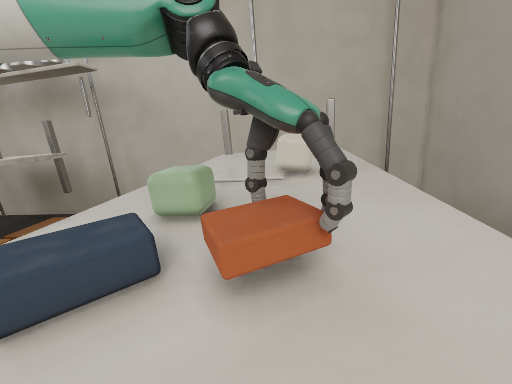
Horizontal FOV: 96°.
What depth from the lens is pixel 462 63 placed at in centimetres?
174.3

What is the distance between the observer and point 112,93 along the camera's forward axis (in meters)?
2.676

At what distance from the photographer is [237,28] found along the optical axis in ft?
7.485

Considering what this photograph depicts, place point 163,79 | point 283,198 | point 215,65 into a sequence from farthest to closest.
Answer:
point 163,79
point 283,198
point 215,65

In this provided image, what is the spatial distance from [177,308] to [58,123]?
3.707m

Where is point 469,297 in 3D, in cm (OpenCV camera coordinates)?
(20.4, 10.1, 22.2)

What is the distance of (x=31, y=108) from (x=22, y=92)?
20.1 centimetres

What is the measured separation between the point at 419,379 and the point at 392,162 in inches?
102.92

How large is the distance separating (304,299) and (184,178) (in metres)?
0.323

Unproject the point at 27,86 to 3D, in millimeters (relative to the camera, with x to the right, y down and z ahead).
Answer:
(-2790, -1288, 2829)

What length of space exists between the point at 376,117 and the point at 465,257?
2.368 meters

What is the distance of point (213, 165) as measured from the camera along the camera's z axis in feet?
4.004

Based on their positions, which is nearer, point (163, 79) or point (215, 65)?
point (215, 65)

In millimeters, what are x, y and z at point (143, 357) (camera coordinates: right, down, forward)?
(-92, 135, 189)

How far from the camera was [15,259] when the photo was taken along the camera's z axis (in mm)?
244

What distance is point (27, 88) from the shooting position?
111.68 inches

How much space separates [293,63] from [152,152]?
187.3 cm

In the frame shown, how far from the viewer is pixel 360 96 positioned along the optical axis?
2269 millimetres

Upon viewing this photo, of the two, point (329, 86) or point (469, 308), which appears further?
point (329, 86)

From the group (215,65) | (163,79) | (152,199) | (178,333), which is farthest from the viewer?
(163,79)

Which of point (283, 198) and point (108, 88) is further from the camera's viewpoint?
point (108, 88)

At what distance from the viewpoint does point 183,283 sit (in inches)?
10.96

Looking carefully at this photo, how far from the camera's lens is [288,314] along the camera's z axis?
22.0cm
